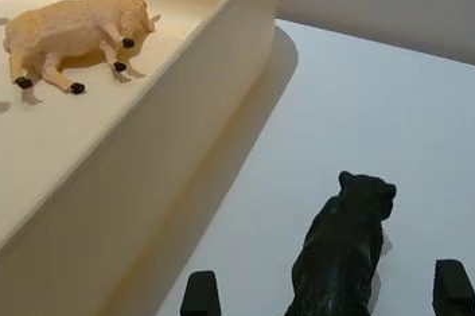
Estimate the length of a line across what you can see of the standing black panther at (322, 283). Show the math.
Real size ≈ 2.6 cm
Edges: (291, 277), (372, 293)
Size in pixels = √((372 - 291)² + (293 - 277)²) = 83 px
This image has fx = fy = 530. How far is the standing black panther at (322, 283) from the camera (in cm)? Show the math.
Distance from the camera = focal length × real size / size in pixels = 530 × 2.6 / 83 = 16.6 cm
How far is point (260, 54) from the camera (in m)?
0.273
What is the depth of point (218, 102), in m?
0.234
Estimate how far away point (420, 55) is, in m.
0.331
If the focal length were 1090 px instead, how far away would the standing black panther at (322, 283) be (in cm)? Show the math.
Distance from the camera = focal length × real size / size in pixels = 1090 × 2.6 / 83 = 34.1 cm
